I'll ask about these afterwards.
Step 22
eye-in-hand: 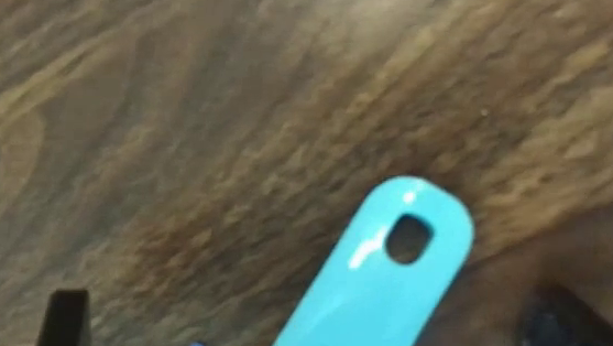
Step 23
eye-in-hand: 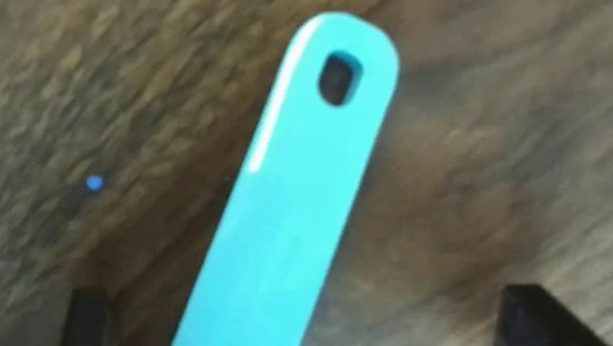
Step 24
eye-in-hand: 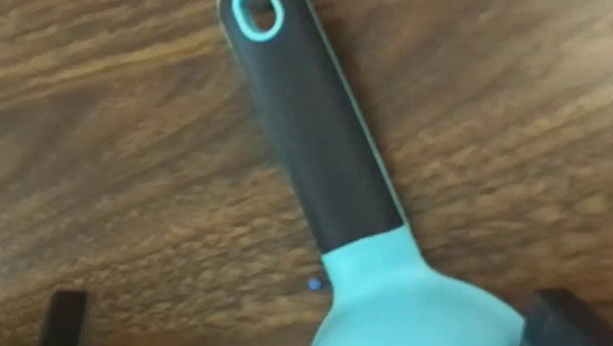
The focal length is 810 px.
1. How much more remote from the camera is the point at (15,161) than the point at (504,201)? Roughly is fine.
5 cm
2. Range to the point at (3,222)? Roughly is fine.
25 cm
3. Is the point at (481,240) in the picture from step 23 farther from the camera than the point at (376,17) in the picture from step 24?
no
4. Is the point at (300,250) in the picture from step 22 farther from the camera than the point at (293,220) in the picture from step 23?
yes
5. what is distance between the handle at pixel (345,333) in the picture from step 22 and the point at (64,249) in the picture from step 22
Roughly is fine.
7 cm
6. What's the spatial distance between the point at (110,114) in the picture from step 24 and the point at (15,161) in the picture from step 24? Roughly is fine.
4 cm
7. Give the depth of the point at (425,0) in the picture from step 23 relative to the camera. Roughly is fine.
17 cm
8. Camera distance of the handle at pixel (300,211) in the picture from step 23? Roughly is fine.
16 cm
